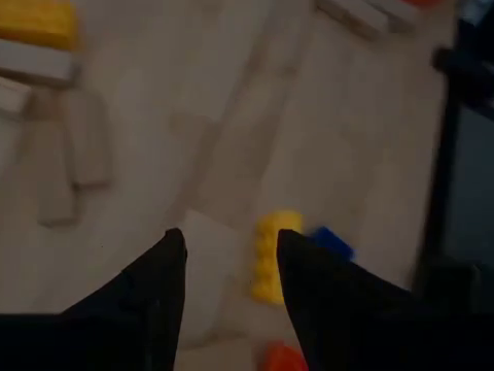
the orange-yellow brick at [35, 22] forward separation from fingertips along the gripper's pointing direction: 193mm.
required vertical end effector shift to the orange-yellow brick at [35, 22], wrist frame: Up by 90mm.
the orange-yellow brick at [35, 22] side-to-side offset from the gripper axis: Left by 144mm.
